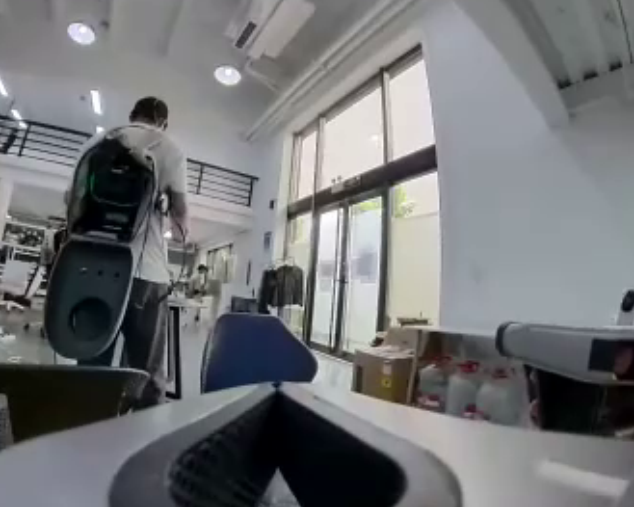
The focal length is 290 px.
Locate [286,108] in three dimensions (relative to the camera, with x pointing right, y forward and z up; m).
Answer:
(-0.569, 5.424, 2.906)

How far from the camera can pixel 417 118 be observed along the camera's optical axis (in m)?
3.592

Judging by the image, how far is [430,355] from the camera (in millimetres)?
2288

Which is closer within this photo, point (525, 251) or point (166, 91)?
point (525, 251)

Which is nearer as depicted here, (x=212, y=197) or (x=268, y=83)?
(x=268, y=83)

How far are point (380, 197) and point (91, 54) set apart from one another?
6.091 m

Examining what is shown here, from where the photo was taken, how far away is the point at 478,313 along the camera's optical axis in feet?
7.982

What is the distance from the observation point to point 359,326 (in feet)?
12.751

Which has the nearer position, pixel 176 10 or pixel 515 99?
pixel 515 99

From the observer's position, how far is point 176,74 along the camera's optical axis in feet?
16.754

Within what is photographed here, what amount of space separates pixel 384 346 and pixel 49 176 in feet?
19.480

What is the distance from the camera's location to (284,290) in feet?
15.304

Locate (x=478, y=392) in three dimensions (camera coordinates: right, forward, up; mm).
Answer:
(1099, 1764, -924)

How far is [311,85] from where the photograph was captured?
480.5 cm

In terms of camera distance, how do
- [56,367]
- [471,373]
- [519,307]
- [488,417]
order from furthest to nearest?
[519,307], [471,373], [488,417], [56,367]

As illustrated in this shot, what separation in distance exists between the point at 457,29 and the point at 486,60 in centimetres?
68.9

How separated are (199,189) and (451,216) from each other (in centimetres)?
493.0

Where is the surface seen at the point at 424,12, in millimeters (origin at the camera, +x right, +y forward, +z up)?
(1575, 3222, 3255)

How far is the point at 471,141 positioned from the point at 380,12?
248.9 centimetres

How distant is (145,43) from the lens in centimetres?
453.1

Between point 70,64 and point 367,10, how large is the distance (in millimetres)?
5553

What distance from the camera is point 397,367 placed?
216.6cm

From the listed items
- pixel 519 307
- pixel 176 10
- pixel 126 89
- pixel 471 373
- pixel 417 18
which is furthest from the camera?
pixel 126 89
